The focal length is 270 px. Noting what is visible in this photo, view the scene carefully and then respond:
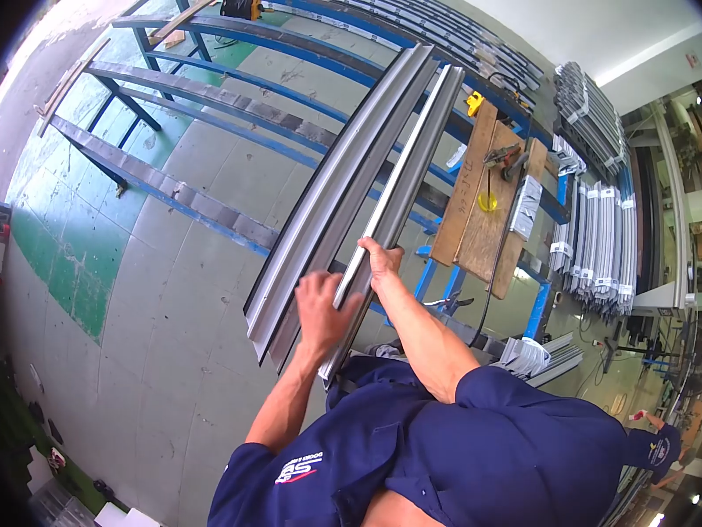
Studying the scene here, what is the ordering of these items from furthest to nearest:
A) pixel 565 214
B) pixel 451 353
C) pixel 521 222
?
pixel 565 214 → pixel 521 222 → pixel 451 353

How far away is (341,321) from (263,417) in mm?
233

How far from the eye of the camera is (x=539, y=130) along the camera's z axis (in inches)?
31.68

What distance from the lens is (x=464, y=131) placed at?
0.768 meters

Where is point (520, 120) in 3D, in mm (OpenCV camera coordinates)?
(677, -586, 825)

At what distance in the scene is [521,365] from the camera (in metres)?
0.679

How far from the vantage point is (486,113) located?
71.7cm

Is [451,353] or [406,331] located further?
[406,331]

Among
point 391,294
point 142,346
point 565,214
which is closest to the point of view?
point 391,294

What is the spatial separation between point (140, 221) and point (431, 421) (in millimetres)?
1757

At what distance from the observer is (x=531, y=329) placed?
2.456 feet

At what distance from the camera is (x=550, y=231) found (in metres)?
1.716

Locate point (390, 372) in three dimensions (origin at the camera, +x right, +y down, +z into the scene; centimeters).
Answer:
(7.9, 22.2, 51.5)

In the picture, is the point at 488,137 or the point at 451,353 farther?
the point at 488,137

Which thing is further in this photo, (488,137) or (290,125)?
(488,137)

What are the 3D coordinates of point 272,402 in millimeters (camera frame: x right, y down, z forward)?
(-142, 245, 420)

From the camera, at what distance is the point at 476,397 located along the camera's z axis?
0.859 ft

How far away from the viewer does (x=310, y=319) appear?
0.487 m

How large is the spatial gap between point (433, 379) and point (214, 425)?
1488 millimetres

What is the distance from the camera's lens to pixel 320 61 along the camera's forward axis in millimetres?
691

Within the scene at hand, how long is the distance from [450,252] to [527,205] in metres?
0.326

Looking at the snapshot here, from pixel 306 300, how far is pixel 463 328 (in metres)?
0.440

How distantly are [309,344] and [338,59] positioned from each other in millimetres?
814
